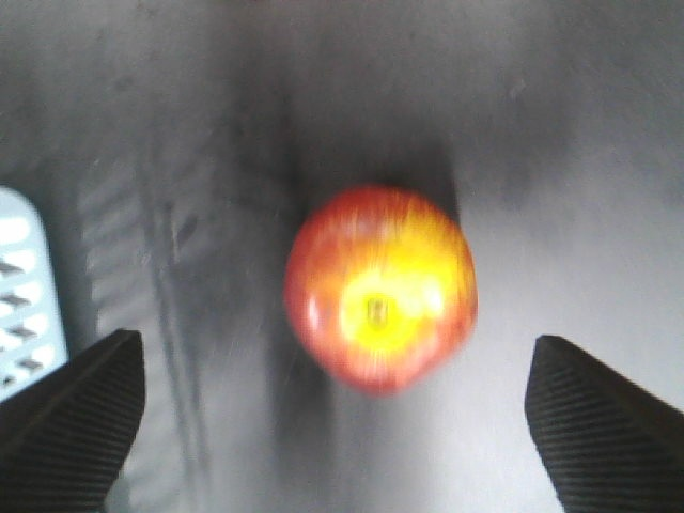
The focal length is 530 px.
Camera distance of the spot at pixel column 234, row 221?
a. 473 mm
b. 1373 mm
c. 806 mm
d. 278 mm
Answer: d
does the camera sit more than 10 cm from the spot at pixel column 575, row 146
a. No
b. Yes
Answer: b
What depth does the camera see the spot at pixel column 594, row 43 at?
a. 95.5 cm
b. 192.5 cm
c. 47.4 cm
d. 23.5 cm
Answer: d
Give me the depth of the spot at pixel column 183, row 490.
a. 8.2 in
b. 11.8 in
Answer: b
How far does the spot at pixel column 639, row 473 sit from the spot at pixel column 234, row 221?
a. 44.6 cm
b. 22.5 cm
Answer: b
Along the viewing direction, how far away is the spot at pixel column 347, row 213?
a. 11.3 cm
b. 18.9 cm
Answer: b
